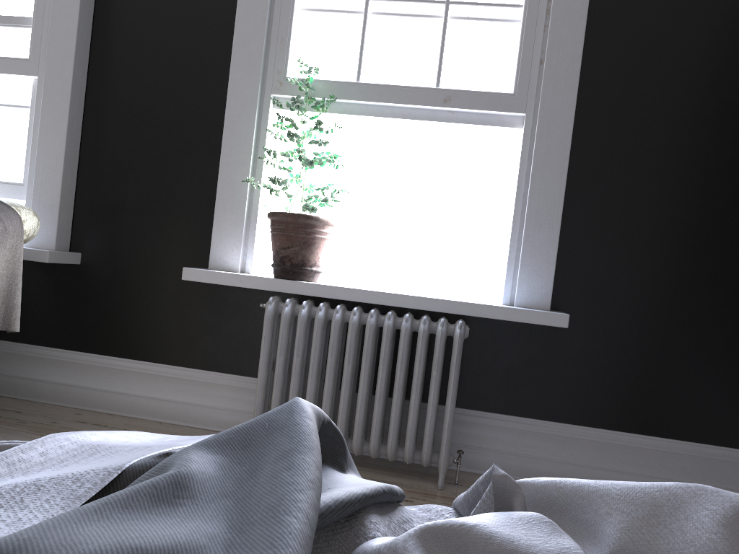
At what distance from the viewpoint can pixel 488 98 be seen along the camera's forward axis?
10.9 feet

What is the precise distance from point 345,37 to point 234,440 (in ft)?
10.1

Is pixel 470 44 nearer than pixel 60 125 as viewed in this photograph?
Yes

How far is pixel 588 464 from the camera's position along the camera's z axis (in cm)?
334

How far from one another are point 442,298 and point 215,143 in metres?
1.58

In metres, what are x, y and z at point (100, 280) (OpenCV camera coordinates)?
(-1.59, -0.06, 3.78)

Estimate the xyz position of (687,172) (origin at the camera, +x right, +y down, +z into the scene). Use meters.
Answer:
(1.62, -0.60, 3.27)

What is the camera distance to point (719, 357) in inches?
128

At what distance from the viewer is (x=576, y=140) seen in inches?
132

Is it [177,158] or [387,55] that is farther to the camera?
[177,158]

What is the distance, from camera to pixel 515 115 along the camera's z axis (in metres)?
3.32

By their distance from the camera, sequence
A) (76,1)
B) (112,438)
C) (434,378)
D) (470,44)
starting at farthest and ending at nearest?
1. (76,1)
2. (470,44)
3. (434,378)
4. (112,438)

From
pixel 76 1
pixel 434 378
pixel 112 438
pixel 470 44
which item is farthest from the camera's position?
pixel 76 1

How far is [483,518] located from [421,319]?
245 cm

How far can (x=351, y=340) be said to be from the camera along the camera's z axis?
3155 mm

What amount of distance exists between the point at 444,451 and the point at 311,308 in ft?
3.18

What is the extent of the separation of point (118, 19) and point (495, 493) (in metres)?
3.81

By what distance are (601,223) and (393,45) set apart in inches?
56.8

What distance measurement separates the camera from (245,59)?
3477mm

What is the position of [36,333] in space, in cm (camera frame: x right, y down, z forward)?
(-200, 26, 385)

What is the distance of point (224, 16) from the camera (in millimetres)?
3636

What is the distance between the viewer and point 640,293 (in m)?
3.31

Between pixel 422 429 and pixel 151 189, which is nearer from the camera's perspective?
pixel 422 429
